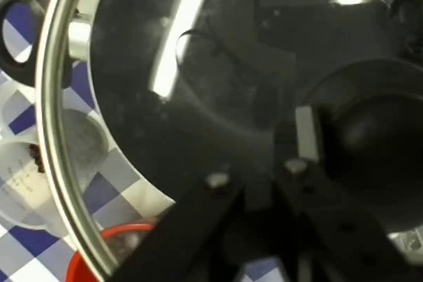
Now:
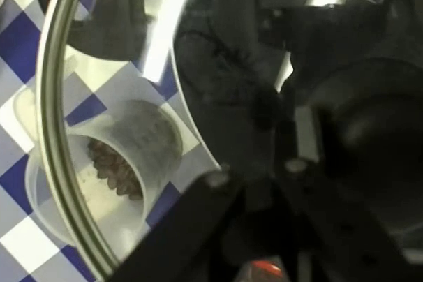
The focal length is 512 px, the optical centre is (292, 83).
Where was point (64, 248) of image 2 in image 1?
[12, 229]
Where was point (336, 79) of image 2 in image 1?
moved
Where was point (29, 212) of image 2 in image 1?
out of view
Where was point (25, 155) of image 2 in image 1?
out of view
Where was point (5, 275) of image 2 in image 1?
out of view
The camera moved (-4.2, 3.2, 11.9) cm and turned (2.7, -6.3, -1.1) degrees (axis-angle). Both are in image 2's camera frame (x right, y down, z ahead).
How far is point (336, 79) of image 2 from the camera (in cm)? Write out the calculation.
In image 1: it moved, so can't triangulate
Depth by eye ≈ 17.2 cm
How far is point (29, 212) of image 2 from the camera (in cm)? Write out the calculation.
In image 1: out of view, so can't triangulate
Depth by eye ≈ 44.0 cm
